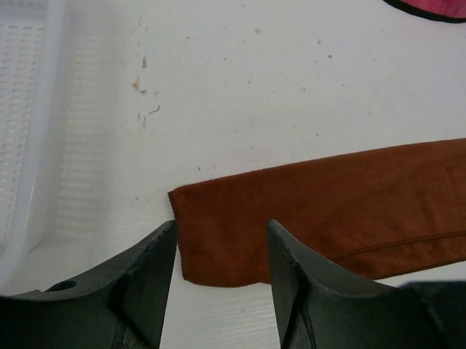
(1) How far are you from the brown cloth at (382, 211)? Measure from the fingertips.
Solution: 274 millimetres away.
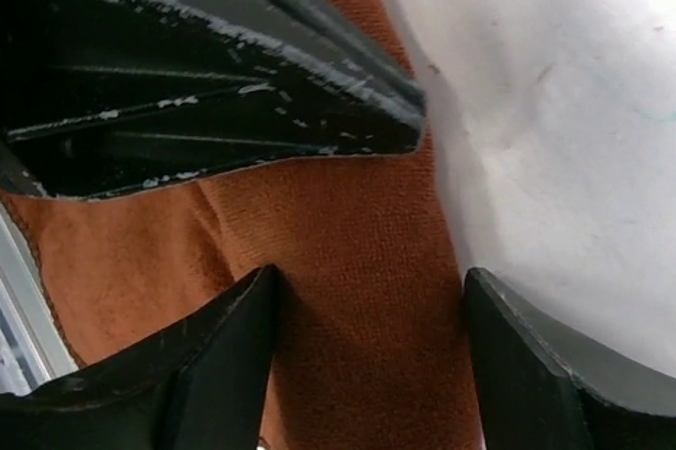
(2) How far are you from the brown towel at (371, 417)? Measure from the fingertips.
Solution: 34 millimetres away.
